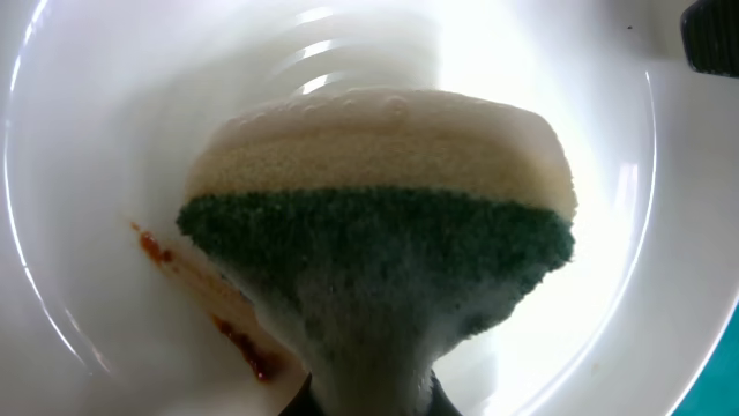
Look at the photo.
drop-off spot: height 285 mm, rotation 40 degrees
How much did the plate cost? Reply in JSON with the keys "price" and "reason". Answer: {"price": null, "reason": "The photo does not show what the plate cost, so I can't tell."}
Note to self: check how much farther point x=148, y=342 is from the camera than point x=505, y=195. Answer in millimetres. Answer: 25
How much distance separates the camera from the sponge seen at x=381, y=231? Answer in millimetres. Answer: 62
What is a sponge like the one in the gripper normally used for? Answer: It is normally used for scrubbing and washing dishes.
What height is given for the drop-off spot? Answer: 285 mm
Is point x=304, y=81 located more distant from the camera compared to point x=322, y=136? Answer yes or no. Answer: yes
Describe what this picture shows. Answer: A gripper holds a two-layer sponge, dark green and pale yellow, over a shiny white plate with a reddish-brown smear on it.
